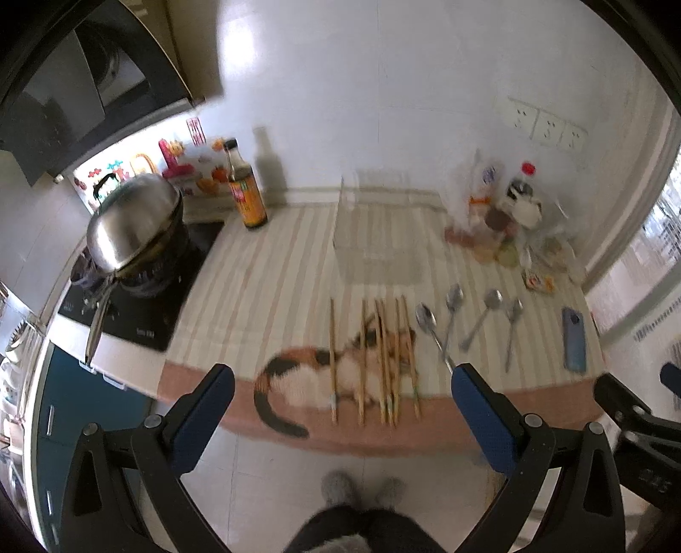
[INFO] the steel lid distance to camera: 15.2 inches
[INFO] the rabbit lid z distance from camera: No rabbit lid in view
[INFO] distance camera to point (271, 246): 23.1 inches
